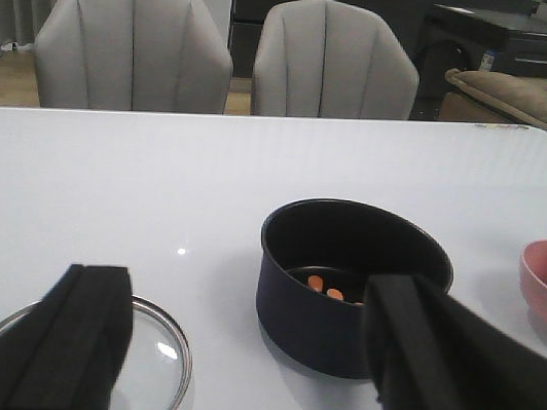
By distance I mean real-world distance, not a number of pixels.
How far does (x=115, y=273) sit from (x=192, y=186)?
59.5cm

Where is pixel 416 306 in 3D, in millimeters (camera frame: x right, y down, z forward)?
(29, 21, 107)

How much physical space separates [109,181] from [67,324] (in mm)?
615

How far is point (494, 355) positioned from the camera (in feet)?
0.282

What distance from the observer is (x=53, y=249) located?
21.11 inches

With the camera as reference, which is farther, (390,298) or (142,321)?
(142,321)

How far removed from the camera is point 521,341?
511 mm

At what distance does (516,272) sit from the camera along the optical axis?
0.620 metres

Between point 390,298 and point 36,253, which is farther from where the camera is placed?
point 36,253

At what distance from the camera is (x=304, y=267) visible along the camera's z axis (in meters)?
0.558

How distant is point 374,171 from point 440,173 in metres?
0.116

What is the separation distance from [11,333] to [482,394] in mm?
80

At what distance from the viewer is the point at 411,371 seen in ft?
0.302

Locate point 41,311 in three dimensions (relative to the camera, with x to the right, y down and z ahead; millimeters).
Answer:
(-43, 20, 95)

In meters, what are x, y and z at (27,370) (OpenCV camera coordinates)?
(-0.039, 0.026, 0.081)

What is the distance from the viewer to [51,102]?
42.49 inches

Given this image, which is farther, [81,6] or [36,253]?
[81,6]

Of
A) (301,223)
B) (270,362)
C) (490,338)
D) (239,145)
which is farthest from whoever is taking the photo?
(239,145)

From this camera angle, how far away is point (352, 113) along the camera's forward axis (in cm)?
136.7

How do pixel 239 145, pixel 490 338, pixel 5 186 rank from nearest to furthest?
1. pixel 490 338
2. pixel 5 186
3. pixel 239 145

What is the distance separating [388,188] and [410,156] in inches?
5.94

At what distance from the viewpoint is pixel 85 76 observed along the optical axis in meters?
1.141

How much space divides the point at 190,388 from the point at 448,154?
27.13 inches
